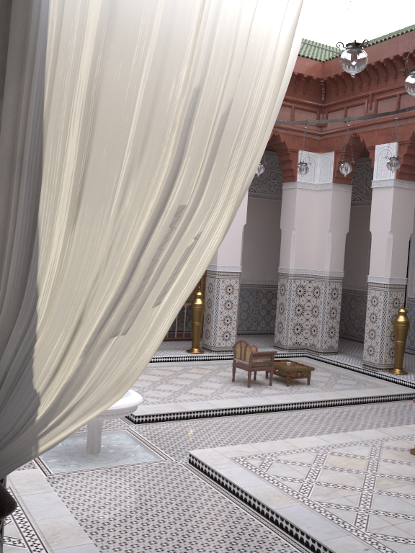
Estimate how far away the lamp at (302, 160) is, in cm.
420.4
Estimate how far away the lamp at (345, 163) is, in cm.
403.0
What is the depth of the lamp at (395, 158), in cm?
373.7
